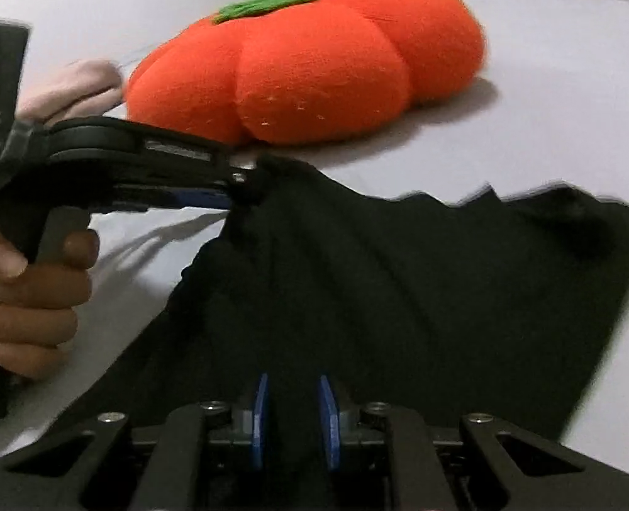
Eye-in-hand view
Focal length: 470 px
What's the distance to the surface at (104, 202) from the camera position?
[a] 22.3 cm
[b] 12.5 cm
[a] 22.3 cm
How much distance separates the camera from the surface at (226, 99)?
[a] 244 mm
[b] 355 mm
[b] 355 mm
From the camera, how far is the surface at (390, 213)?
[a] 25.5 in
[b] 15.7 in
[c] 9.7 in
[c] 9.7 in
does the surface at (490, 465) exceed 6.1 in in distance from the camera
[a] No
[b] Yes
[a] No
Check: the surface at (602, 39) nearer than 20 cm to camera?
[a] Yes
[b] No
[b] No
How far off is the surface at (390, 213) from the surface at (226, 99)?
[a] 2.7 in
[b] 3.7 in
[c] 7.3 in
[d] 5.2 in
[c] 7.3 in
